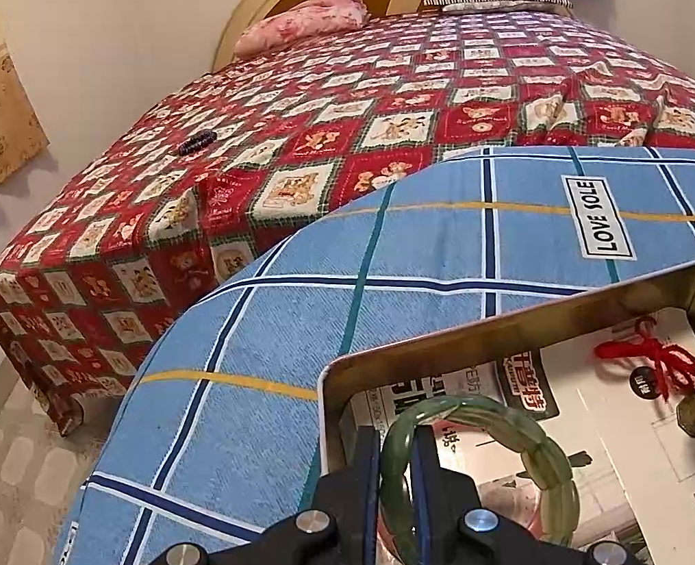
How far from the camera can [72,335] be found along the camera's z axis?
0.71 metres

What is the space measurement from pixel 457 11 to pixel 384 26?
323mm

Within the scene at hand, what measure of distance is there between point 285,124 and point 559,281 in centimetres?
49.0

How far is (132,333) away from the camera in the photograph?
646 millimetres

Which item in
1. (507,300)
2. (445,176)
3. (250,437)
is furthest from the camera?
(445,176)

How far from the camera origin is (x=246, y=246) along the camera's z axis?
0.48m

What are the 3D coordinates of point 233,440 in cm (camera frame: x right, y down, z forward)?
(-5.9, 7.8, 19.8)

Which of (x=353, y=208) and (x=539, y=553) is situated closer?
(x=539, y=553)

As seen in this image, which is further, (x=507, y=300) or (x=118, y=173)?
(x=118, y=173)

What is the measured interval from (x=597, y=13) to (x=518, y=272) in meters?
2.29

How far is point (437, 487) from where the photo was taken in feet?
0.28

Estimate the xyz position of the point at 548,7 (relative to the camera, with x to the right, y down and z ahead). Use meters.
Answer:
(0.820, -1.235, 1.401)

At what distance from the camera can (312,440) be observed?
191mm

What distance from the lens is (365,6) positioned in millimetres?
1851

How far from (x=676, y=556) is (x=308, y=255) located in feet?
0.91

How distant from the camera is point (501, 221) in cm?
27.1

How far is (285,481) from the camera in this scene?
17.6 cm

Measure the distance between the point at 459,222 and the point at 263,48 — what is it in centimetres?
181.1

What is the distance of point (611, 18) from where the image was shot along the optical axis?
1.57 m

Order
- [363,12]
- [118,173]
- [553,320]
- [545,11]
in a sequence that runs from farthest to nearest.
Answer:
[363,12] → [545,11] → [118,173] → [553,320]

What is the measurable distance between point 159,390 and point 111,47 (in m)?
2.63

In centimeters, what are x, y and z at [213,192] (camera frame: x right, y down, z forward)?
(-16.2, -11.1, 48.7)
